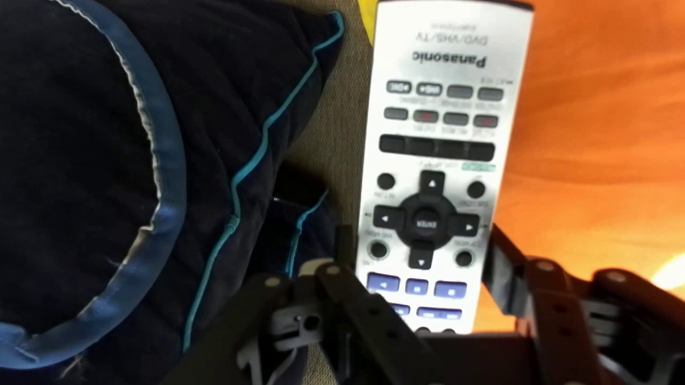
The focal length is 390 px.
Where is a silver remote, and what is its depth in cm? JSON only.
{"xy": [428, 160], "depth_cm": 13.0}
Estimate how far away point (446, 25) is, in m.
0.117
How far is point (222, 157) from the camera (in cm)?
25.4
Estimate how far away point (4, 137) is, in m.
0.190
